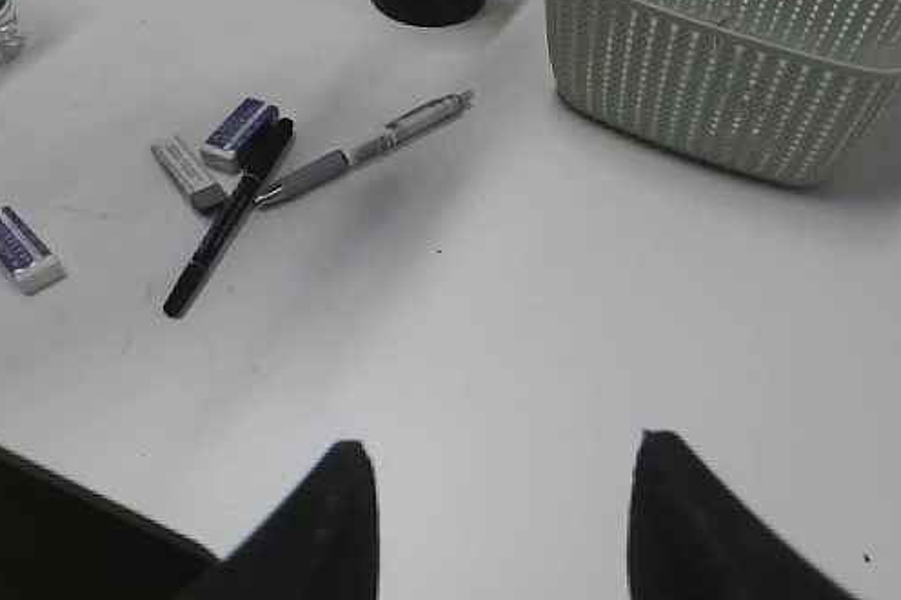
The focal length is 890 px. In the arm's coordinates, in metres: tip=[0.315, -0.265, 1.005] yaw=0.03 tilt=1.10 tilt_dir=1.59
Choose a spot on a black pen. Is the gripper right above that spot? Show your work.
Black pen: at (269, 146)
Where the gripper would land: below the image
Error right in the image ≈ -0.116 m
Error up in the image ≈ 0.315 m
Image right, in the arm's axes = (cos(yaw), sin(yaw)) = (cos(0.03), sin(0.03)) = (1.000, 0.030)
Image up, in the arm's axes = (-sin(yaw), cos(yaw)) = (-0.030, 1.000)
Move = error right × image right + error up × image up = -0.116 × (1.000, 0.030) + 0.315 × (-0.030, 1.000) = (-0.125, 0.312) m
Target = tip + move = (0.315, -0.265) + (-0.125, 0.312) = (0.190, 0.047) m
Distance to move = √((-0.125)² + 0.312²) = 0.336 m
Lined up (within 0.02 m)? 0.336 ≥ 0.02, so no
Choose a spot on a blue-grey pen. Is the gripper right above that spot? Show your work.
Blue-grey pen: at (447, 108)
Where the gripper would land: below the image
Error right in the image ≈ -0.023 m
Error up in the image ≈ 0.355 m
Image right, in the arm's axes = (cos(yaw), sin(yaw)) = (cos(0.03), sin(0.03)) = (1.000, 0.030)
Image up, in the arm's axes = (-sin(yaw), cos(yaw)) = (-0.030, 1.000)
Move = error right × image right + error up × image up = -0.023 × (1.000, 0.030) + 0.355 × (-0.030, 1.000) = (-0.034, 0.354) m
Target = tip + move = (0.315, -0.265) + (-0.034, 0.354) = (0.281, 0.089) m
Distance to move = √((-0.034)² + 0.354²) = 0.356 m
Lined up (within 0.02 m)? 0.356 ≥ 0.02, so no
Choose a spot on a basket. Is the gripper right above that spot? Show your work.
Basket: at (745, 44)
Where the gripper would land: below the image
Error right in the image ≈ 0.120 m
Error up in the image ≈ 0.308 m
Image right, in the arm's axes = (cos(yaw), sin(yaw)) = (cos(0.03), sin(0.03)) = (1.000, 0.030)
Image up, in the arm's axes = (-sin(yaw), cos(yaw)) = (-0.030, 1.000)
Move = error right × image right + error up × image up = 0.120 × (1.000, 0.030) + 0.308 × (-0.030, 1.000) = (0.111, 0.312) m
Target = tip + move = (0.315, -0.265) + (0.111, 0.312) = (0.426, 0.047) m
Distance to move = √(0.111² + 0.312²) = 0.331 m
Lined up (within 0.02 m)? 0.331 ≥ 0.02, so no
